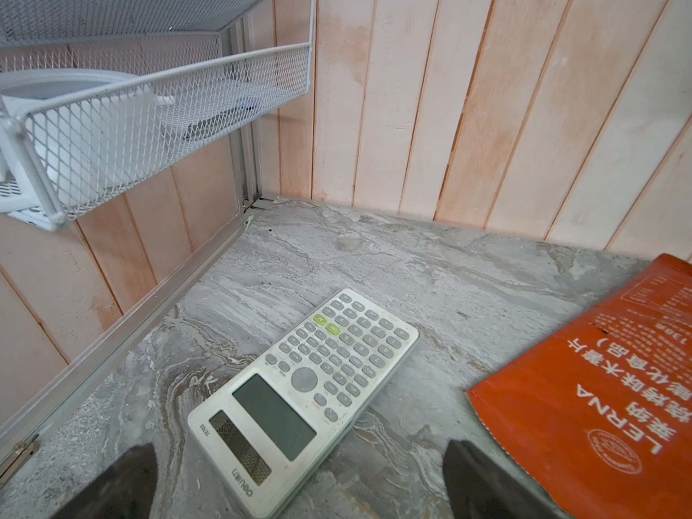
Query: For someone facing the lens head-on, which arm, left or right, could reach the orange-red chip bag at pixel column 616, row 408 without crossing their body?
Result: left
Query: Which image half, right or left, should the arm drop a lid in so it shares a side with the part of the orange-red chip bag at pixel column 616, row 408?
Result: right
